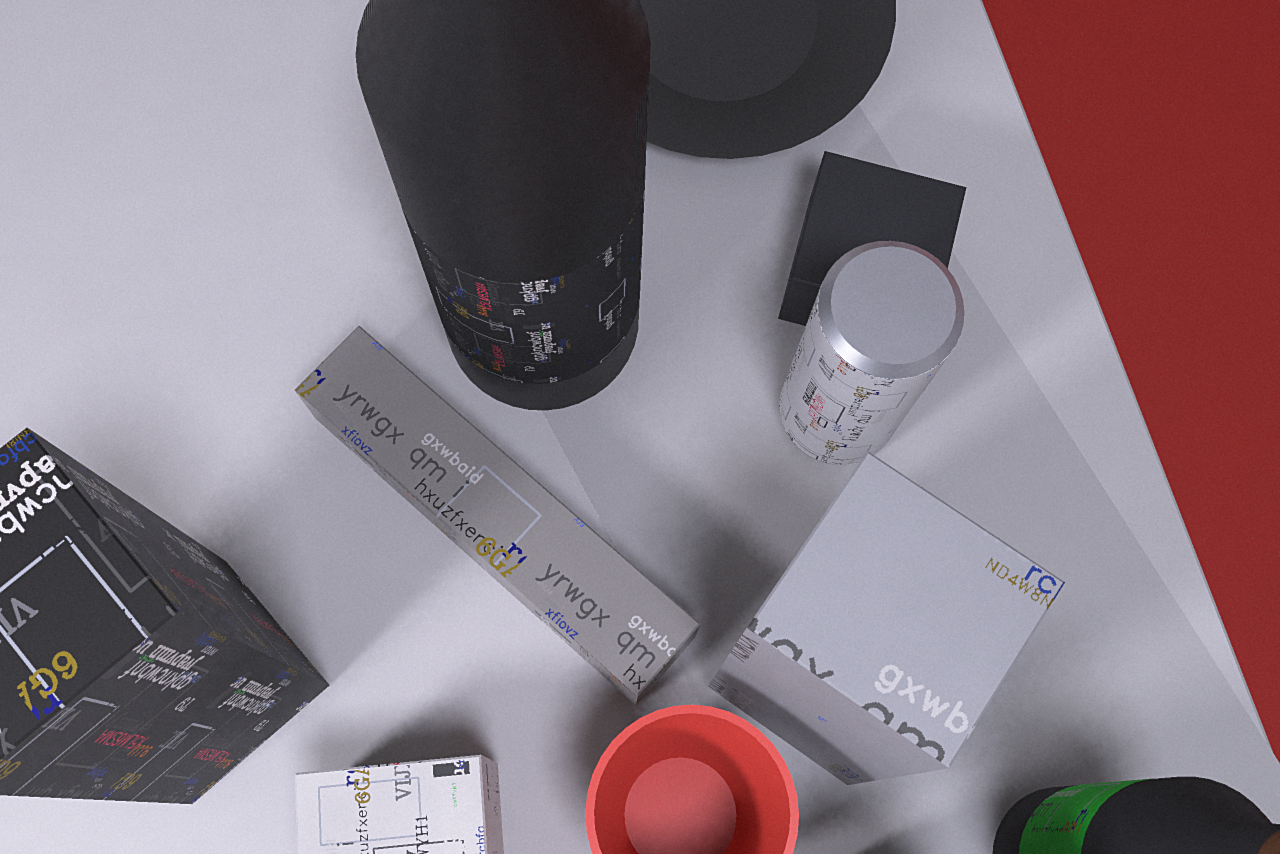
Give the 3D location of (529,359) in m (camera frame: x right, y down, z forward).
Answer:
(-0.044, -0.027, 0.562)

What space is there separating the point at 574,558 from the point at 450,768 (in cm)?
10.0

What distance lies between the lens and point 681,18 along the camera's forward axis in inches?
26.87

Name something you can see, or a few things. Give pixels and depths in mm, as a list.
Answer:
- box (125, 644): 387 mm

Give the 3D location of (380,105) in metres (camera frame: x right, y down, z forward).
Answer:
(-0.075, -0.093, 0.408)

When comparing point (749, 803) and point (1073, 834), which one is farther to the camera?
point (749, 803)

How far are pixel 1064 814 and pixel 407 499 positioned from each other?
0.295 meters

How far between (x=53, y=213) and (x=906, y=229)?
0.390 metres

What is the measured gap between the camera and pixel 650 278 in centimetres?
65.0

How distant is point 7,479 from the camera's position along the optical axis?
39.9 cm

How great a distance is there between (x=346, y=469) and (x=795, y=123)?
0.261m

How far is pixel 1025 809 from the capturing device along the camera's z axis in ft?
1.849

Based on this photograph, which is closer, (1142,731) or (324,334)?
(1142,731)

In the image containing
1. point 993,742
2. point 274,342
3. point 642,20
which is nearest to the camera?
point 642,20

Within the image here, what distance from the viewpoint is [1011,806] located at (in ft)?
1.930

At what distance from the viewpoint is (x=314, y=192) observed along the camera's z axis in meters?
0.659

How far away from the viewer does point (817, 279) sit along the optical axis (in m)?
0.597

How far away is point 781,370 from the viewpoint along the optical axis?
63.9cm
